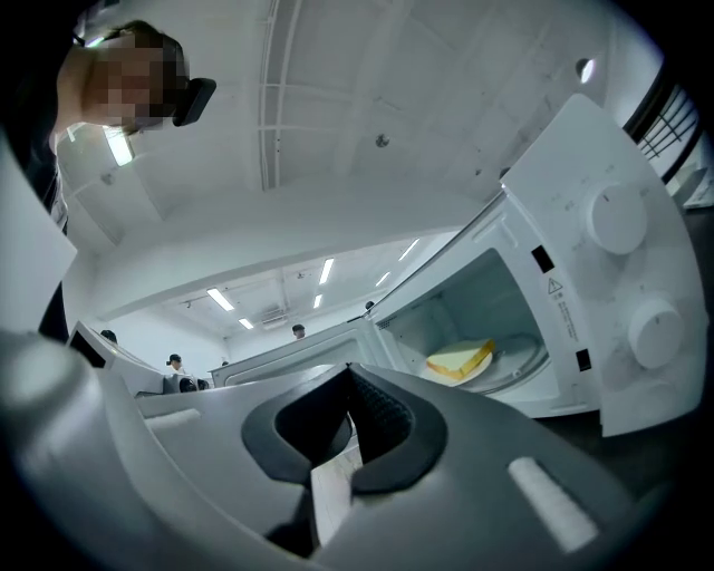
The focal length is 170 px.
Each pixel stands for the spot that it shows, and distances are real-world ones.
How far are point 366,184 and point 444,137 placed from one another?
5.785 feet

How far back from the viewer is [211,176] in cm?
161.8

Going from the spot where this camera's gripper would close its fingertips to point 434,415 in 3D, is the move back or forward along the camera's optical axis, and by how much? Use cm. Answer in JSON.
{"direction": "back", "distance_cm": 5.9}

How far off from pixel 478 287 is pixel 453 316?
0.118m

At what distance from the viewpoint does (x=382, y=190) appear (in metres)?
2.829

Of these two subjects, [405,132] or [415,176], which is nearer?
[405,132]

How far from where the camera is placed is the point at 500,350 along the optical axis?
0.838ft

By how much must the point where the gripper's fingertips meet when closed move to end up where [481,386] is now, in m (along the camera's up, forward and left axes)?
(-0.107, 0.090, -0.204)

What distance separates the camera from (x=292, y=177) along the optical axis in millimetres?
2324

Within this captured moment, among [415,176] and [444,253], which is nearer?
[444,253]

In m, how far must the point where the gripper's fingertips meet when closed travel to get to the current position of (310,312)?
5.685

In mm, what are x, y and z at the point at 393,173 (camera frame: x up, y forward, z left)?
(2118, 2902, -784)

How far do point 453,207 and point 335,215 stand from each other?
291.4 cm

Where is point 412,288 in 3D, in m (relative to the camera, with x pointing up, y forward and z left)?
(-0.009, 0.244, -0.089)

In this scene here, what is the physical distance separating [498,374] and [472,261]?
7.80 inches

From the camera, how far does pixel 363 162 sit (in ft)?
8.299

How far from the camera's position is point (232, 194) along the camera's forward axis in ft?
6.504

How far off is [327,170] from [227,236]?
185.6cm

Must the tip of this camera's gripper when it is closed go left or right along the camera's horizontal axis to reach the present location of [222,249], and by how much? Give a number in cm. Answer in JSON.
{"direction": "left", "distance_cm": 153.5}

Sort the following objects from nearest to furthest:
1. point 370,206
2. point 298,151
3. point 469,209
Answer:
1. point 298,151
2. point 370,206
3. point 469,209

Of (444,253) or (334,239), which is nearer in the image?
(444,253)

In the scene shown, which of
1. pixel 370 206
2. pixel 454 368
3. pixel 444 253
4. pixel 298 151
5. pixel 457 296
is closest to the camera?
pixel 444 253

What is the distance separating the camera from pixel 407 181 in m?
3.180

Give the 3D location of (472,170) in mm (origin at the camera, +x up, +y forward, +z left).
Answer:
(2674, 3076, -2844)

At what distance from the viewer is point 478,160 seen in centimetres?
281.9

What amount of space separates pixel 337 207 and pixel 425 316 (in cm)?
234.4

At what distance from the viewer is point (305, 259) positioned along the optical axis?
2.139m
